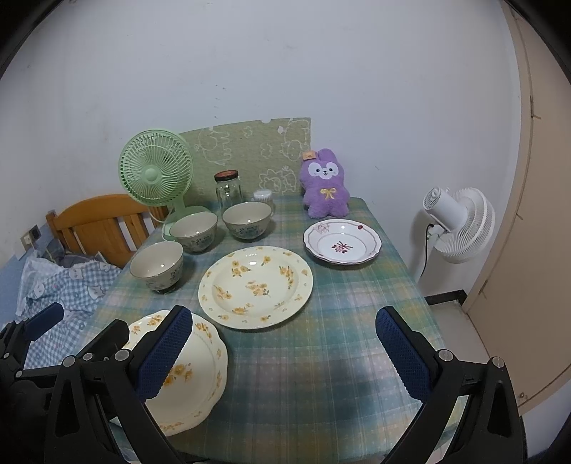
Prompt: Let me know the depth of point <165, 260>. (in m) Number only.
Response: 0.434

Prompt: Let me know the depth of point <288, 55>. (in m) Number only.
Response: 0.486

Prompt: Need to know the nearer one: point <262, 230> or point <373, 365>.
Response: point <373, 365>

Prompt: Depth order question: does point <433, 92> come after point <399, 361> going away from the camera? Answer yes or no.
Response: Yes

Prompt: How far off is point <296, 258> from whoever took this picture, in m? Number only.
Response: 0.429

